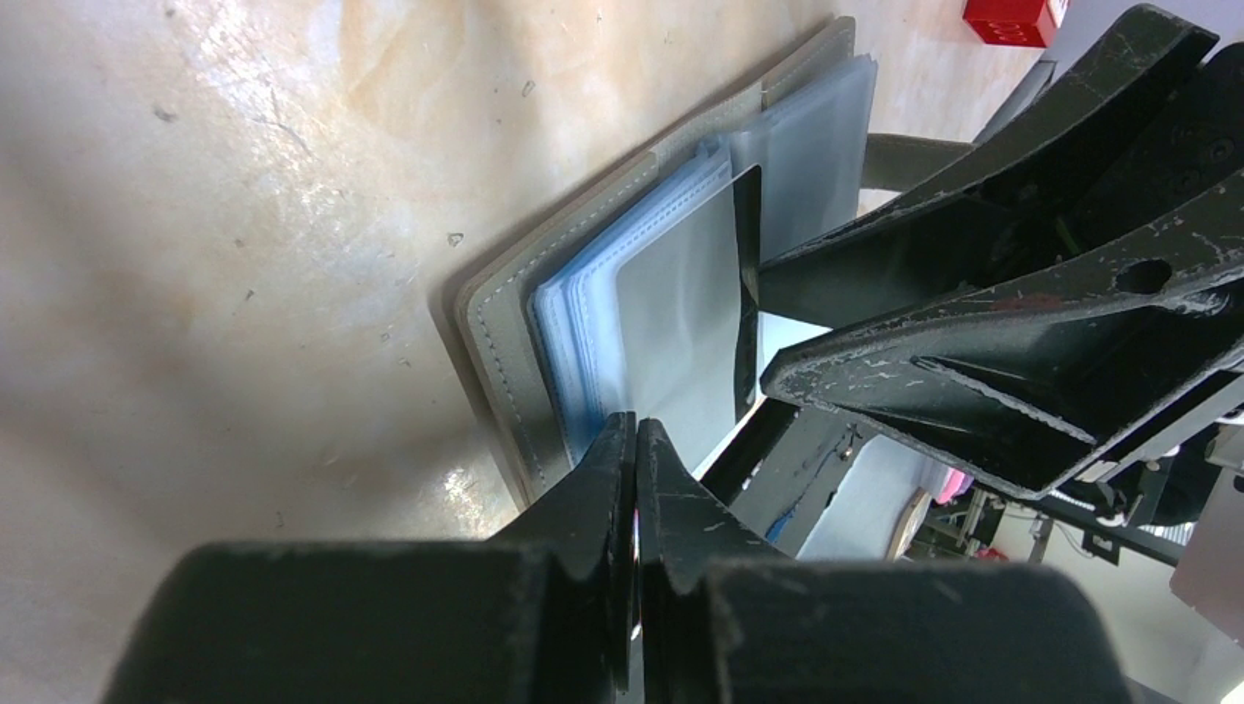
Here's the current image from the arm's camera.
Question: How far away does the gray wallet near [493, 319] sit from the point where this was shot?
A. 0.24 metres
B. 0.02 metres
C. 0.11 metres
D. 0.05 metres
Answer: C

